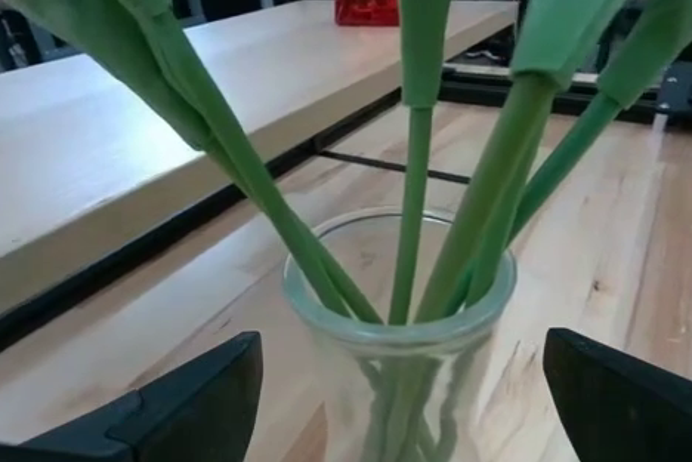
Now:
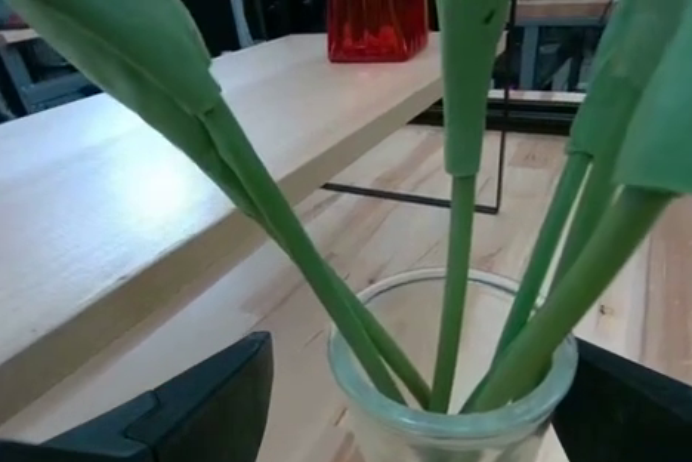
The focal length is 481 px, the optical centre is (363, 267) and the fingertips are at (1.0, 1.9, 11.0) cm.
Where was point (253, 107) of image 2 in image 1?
[254, 63]
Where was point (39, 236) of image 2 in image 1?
[34, 165]
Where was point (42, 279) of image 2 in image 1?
[31, 199]
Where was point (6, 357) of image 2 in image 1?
out of view
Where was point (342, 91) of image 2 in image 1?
[344, 50]
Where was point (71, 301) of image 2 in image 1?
[54, 218]
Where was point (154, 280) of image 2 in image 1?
[135, 207]
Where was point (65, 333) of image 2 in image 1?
[45, 245]
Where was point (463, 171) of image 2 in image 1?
[420, 102]
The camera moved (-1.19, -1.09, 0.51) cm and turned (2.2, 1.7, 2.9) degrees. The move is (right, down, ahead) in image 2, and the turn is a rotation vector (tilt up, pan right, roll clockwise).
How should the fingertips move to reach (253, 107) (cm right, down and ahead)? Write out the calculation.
Same point in image 1: (254, 63)
Lens distortion: small
With the camera's turn undone = (254, 63) rotated by (-2.2, -1.7, -2.9) degrees = (231, 89)
Disparity in x = 231 - 253 = -22 px
Pixels from centre = 231 - 363 = -132 px
Depth = (focal length * move right - pixels from centre * move ahead) / disparity = (481 * (-1.19) - (-132) * 0.51) / (-22) = (-572.39 - (-67.32)) / (-22) = -505.07 / (-22) = 23.0 cm
Right of the camera = (x - centre x) * depth / focal length = (253 - 363) * 23.0 / 481 = -5.3 cm
Down from the camera = (y - centre y) * depth / focal length = (107 - 267) * 23.0 / 481 = -7.7 cm
From the fingertips = (right, down, depth) - fingertips = (-5.3, -7.7, 23.0) - (1.0, 1.9, 11.0) = (-6.3, -9.6, 12.0) cm
Between the fingers? no
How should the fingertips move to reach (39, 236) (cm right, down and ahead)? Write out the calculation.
Same point in image 1: (34, 165)
Lens distortion: small
With the camera's turn undone = (34, 165) rotated by (-2.2, -1.7, -2.9) degrees = (11, 200)
Disparity in y = 200 - 236 = -36 px
Pixels from centre = 200 - 267 = -67 px
Depth = (focal length * move down - pixels from centre * move ahead) / disparity = (481 * (-1.09) - (-67) * 0.51) / (-36) = (-524.29 - (-34.17)) / (-36) = -490.12 / (-36) = 13.6 cm
Right of the camera = (x - centre x) * depth / focal length = (39 - 363) * 13.6 / 481 = -9.2 cm
Down from the camera = (y - centre y) * depth / focal length = (236 - 267) * 13.6 / 481 = -0.9 cm
From the fingertips = (right, down, depth) - fingertips = (-9.2, -0.9, 13.6) - (1.0, 1.9, 11.0) = (-10.2, -2.8, 2.6) cm
Between the fingers? no
